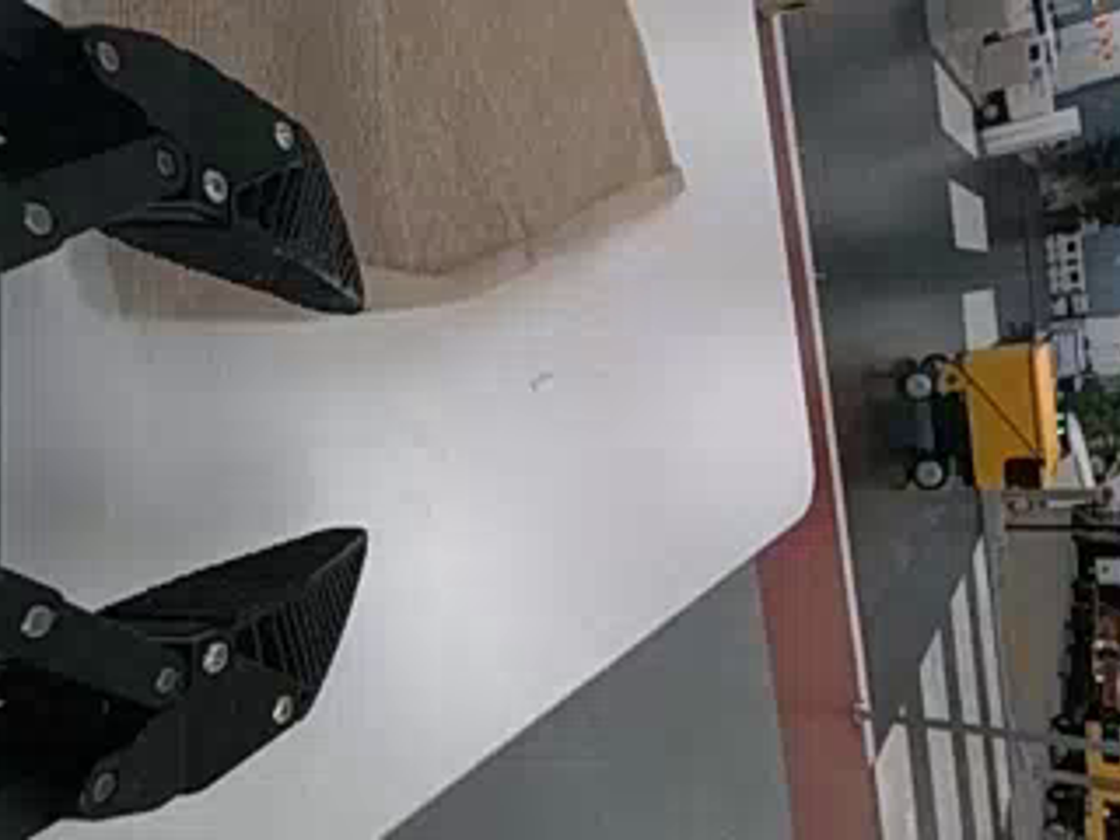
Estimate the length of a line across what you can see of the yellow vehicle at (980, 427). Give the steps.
True span ≈ 72.9 cm
Edge pixels: (977, 351), (983, 487)
Span in pixels = √((983 − 977)² + (487 − 351)²) = 136 px
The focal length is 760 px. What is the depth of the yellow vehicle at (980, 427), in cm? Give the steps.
Depth = focal length × true span / span in pixels = 760 × 72.9 / 136 = 407.4 cm
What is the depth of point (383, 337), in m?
0.268
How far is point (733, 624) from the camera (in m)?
2.191
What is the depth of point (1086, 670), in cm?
1007.6
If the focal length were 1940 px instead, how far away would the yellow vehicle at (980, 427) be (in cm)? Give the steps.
Depth = focal length × true span / span in pixels = 1940 × 72.9 / 136 = 1039.9 cm
